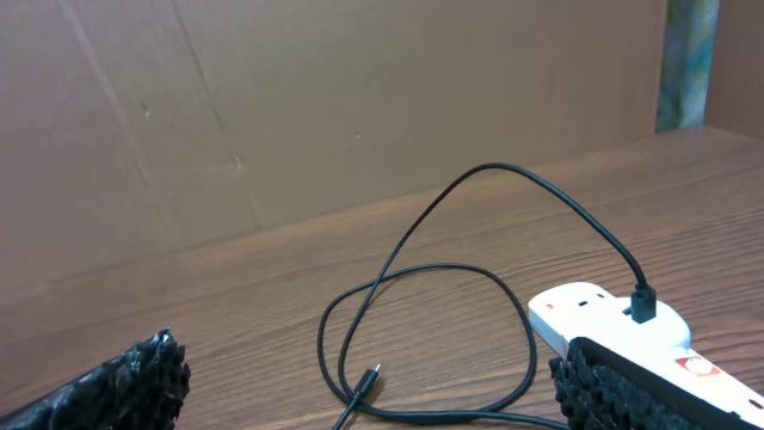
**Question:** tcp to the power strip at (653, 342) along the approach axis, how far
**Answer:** 10.6 centimeters in the pointing direction.

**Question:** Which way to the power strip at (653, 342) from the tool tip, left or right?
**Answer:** Hmm, right.

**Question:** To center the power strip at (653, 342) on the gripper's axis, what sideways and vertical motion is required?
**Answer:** You'd move 16.4 centimeters right and 9.4 centimeters down.

